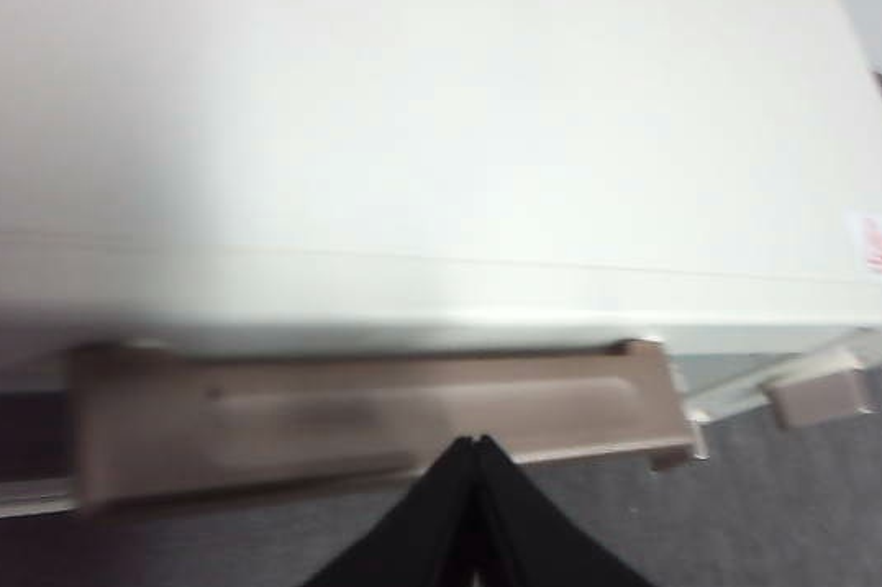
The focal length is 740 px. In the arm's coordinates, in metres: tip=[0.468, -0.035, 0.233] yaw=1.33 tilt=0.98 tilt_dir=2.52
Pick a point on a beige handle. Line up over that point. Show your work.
Beige handle: pixel (381, 427)
Going straight down, the gripper lands at: (452, 503)
Error right in the image ≈ -0.012 m
Error up in the image ≈ 0.015 m
Image right, in the arm's axes = (cos(yaw), sin(yaw)) = (cos(1.33), sin(1.33)) = (0.238, 0.971)
Image up, in the arm's axes = (-sin(yaw), cos(yaw)) = (-0.971, 0.238)
Move = error right * image right + error up * image up = -0.012 * (0.238, 0.971) + 0.015 * (-0.971, 0.238) = (-0.017, -0.008) m
New position = tip + move = (0.468, -0.035) + (-0.017, -0.008) = (0.451, -0.043) m
Distance to move = sqrt((-0.017)^2 + (-0.008)^2) = 0.019 m
Lined up to begin with (within 0.02 m)? 0.019 < 0.02, so yes
